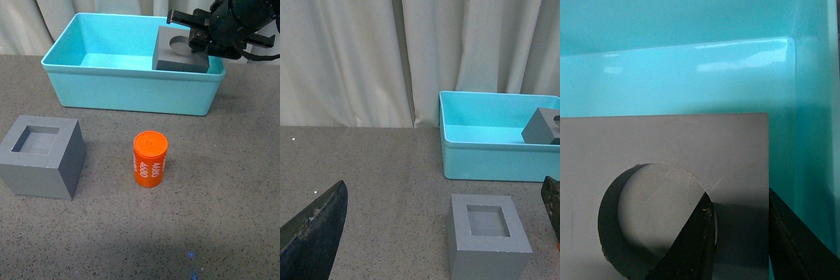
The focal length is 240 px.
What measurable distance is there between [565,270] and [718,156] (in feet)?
0.262

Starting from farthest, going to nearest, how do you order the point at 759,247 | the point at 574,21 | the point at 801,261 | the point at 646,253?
the point at 574,21 → the point at 646,253 → the point at 759,247 → the point at 801,261

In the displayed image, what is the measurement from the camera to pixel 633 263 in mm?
100

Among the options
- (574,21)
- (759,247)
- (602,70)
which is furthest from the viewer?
(602,70)

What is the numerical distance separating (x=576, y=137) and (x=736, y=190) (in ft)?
0.229

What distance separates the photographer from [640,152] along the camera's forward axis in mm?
95

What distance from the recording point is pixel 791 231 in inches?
2.78

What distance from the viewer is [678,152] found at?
9.1 centimetres

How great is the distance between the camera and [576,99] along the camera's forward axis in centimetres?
28.1

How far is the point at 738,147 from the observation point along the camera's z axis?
8.6cm

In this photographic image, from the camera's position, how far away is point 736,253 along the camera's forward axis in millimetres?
85

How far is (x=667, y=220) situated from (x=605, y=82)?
22.0 cm

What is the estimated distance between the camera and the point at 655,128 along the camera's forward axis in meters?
0.094

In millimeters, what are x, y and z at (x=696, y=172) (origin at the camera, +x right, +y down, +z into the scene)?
(-1, 12, 90)

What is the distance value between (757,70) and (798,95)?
4.9 cm

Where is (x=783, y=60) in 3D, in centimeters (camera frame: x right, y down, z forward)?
(7.8, -7.4, 21.3)

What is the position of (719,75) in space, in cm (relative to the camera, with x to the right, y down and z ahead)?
(2.0, -6.4, 23.0)

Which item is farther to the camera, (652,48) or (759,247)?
(652,48)

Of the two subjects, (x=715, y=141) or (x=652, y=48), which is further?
(x=652, y=48)

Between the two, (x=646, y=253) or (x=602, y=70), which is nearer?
(x=646, y=253)

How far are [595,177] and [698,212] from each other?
0.047 meters

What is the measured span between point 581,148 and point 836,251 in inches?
4.37

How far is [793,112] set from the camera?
0.199 m
